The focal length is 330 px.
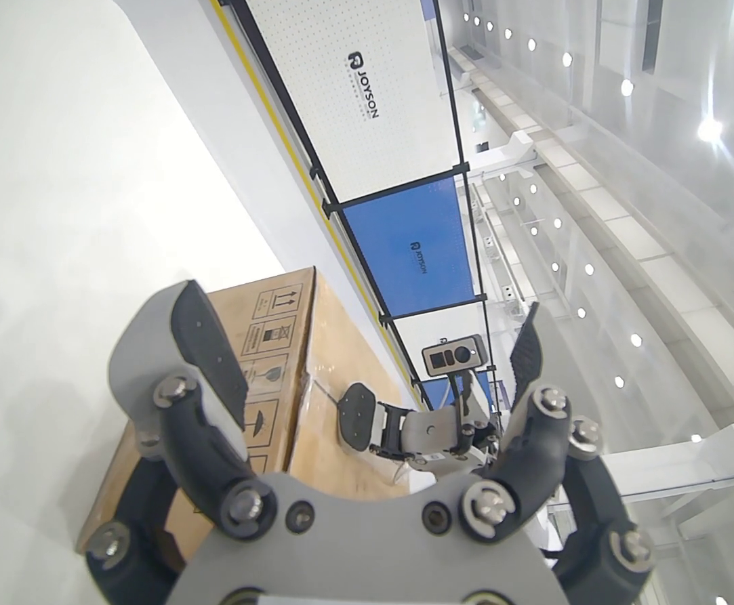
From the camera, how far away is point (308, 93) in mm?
2022

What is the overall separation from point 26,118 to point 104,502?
308 millimetres

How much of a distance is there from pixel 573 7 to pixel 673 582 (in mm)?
9709

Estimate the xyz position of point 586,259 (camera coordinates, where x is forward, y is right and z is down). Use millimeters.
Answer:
(6172, 4278, -830)

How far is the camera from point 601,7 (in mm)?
4501

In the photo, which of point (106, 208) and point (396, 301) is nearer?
point (106, 208)

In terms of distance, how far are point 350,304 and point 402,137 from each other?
4.402ft

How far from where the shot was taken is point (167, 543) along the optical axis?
7.3 cm

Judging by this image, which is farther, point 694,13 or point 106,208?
point 694,13

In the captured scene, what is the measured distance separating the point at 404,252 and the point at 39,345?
2793 mm

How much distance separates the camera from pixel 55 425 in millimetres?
226

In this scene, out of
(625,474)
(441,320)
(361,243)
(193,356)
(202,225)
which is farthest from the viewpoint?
(625,474)

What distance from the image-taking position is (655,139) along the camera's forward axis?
459.0cm

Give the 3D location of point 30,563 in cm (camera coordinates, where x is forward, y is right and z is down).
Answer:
(19.2, -21.7, 16.9)

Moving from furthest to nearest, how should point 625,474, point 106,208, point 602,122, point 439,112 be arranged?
point 602,122 → point 625,474 → point 439,112 → point 106,208

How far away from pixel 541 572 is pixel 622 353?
7.284m

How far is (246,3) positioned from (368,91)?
842 mm

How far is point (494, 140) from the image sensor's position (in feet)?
24.454

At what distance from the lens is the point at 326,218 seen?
2582mm

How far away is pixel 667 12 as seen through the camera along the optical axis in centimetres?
361.8

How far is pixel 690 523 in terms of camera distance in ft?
15.185

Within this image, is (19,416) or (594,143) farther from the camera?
(594,143)

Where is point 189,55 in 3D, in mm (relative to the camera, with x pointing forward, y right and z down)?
(1335, -789, -1093)
